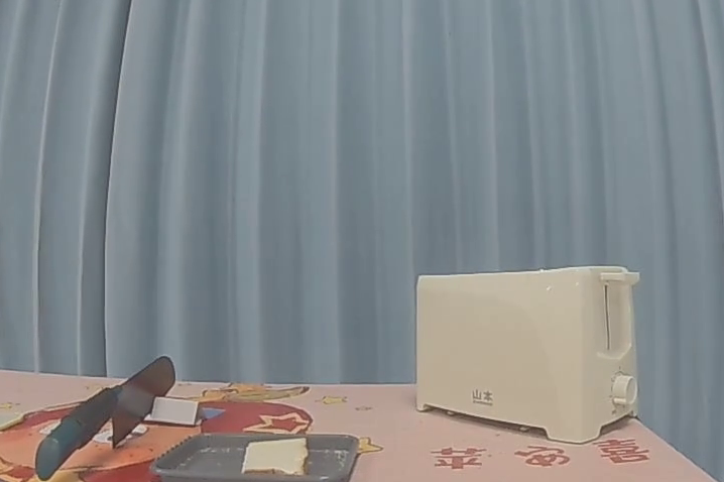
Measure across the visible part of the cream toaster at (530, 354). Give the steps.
Actual size ≈ 23.8 cm
Edge pixels: (416, 354), (635, 354)
Size in the image = 635 − 416 = 219 px
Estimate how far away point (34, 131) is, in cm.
134.7
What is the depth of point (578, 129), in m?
1.267
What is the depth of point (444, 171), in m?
1.286
